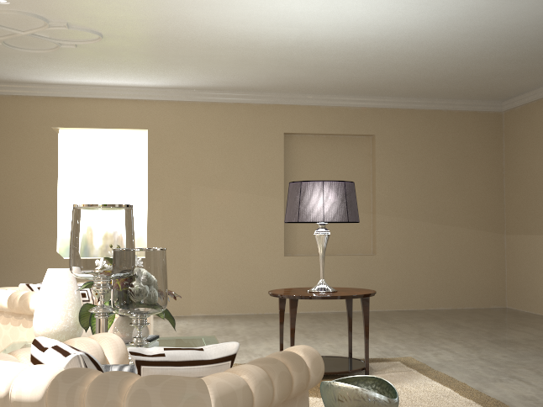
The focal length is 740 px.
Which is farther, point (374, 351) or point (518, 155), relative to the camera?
point (518, 155)

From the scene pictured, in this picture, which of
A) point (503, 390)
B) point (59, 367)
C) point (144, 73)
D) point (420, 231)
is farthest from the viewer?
point (420, 231)

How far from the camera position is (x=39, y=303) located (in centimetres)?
380

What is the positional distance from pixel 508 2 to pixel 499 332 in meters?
2.93

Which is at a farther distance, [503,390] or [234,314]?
[234,314]

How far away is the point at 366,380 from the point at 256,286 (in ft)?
16.9

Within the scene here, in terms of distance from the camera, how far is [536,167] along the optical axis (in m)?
7.71

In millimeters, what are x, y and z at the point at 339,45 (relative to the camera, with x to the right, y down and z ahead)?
(545, -1267, 5944)

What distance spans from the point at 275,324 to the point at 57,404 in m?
5.33

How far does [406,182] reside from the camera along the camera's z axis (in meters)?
8.25

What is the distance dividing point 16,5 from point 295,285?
4224mm

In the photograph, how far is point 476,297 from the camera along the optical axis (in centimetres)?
833

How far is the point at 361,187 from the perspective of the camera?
8.32m

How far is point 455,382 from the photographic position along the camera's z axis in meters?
4.26

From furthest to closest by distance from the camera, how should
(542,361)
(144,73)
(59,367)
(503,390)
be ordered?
1. (144,73)
2. (542,361)
3. (503,390)
4. (59,367)

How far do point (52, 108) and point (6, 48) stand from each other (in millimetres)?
1582

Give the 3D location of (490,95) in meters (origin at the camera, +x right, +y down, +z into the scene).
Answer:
(2.41, -1.19, 8.08)

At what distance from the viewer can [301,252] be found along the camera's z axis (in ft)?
26.9

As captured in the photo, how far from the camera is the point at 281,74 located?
7.07 meters

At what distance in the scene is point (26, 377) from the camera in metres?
1.88

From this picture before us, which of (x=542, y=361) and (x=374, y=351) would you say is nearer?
(x=542, y=361)

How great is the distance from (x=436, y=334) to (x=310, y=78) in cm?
272

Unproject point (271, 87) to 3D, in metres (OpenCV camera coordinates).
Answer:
(0.00, -1.20, 7.75)
